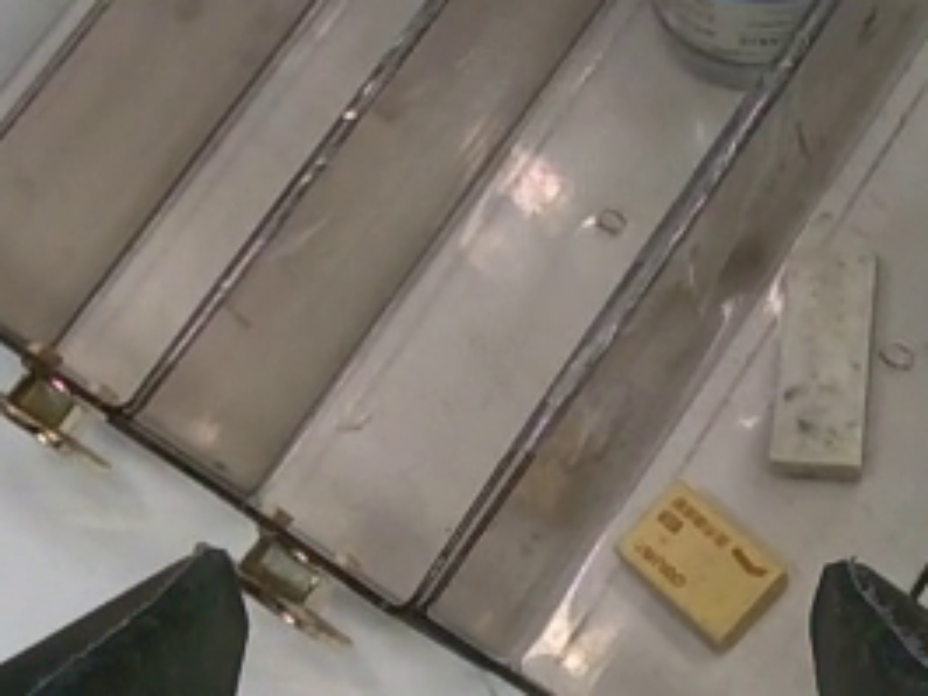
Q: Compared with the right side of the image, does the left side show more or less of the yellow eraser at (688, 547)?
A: less
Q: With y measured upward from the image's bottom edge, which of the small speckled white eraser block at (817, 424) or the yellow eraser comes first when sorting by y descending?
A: the small speckled white eraser block
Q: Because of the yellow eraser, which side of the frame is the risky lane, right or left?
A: right
